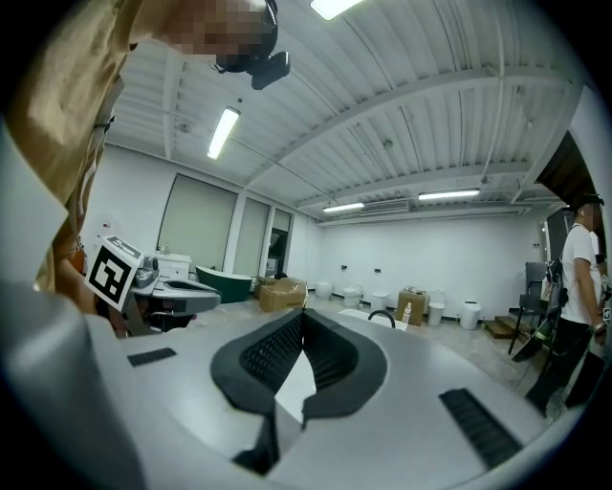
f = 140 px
Measured from the camera, is the spot at (x=207, y=294) farther than the spot at (x=425, y=219)? Write 1 for yes and 0 for no. 0
Judging from the image, how far is the spot at (x=207, y=294) from the spot at (x=425, y=219) (cm)? Roughly is fine. 442 cm
Is the spot at (x=302, y=198) nearer the camera than the spot at (x=420, y=189), or is it the reverse? The spot at (x=420, y=189)
distance camera the spot at (x=342, y=298)
Report lengths in cm. Roughly is fine. 445 cm
Range to the spot at (x=403, y=266) (cm)? Roughly is fine. 334 cm
So how far away from us is the spot at (x=269, y=256) in this picture (cm)? Roughly is fine. 426 cm
Could you work out the distance between the spot at (x=302, y=198) and the spot at (x=269, y=256) (cm)? Roughly is fine. 200 cm
